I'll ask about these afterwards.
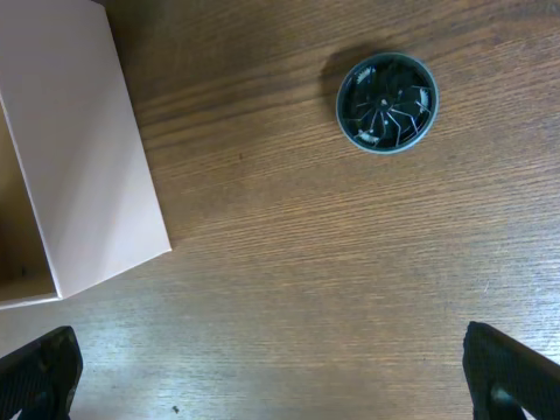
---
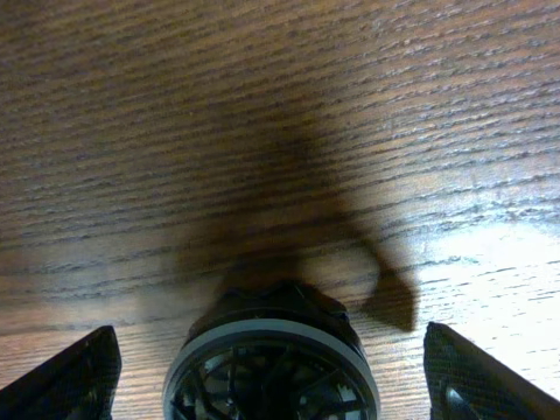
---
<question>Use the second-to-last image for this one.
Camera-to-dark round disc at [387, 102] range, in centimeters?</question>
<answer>about 20.0 cm</answer>
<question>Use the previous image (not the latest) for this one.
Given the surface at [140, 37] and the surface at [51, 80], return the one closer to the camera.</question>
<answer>the surface at [51, 80]</answer>
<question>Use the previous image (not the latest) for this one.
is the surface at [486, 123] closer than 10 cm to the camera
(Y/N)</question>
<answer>N</answer>
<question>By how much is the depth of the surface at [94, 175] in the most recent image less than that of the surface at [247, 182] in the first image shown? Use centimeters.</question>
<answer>16.4 cm</answer>
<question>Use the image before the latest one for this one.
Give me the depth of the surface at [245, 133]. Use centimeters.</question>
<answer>about 25.6 cm</answer>
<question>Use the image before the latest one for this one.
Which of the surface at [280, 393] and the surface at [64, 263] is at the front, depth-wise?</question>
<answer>the surface at [64, 263]</answer>
